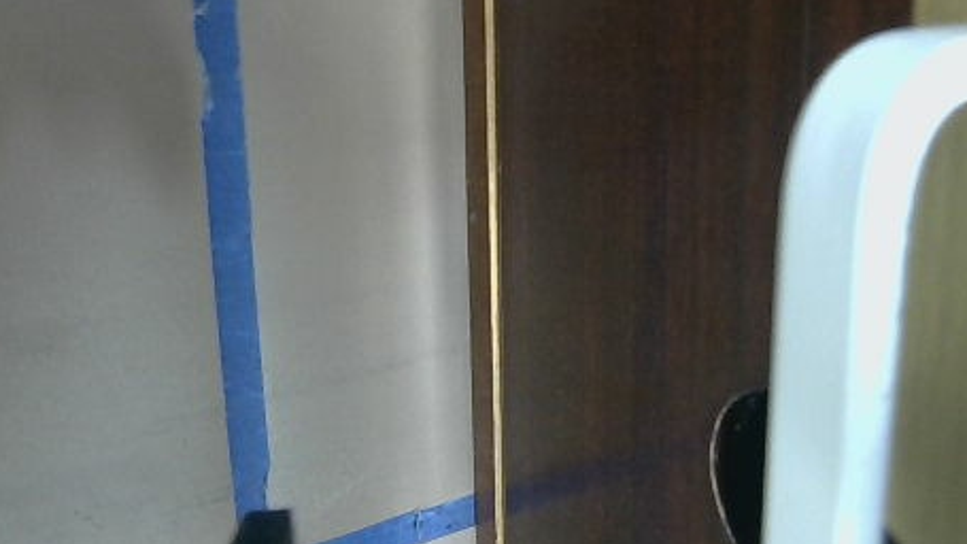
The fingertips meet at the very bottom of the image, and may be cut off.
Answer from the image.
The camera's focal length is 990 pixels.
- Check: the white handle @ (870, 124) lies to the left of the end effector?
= No
